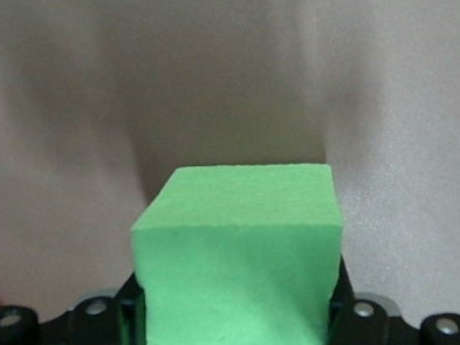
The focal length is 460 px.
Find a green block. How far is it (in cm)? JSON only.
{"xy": [238, 242], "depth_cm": 11.8}
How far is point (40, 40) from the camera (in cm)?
17.0
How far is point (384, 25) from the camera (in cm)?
16.6
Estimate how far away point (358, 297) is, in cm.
12.2
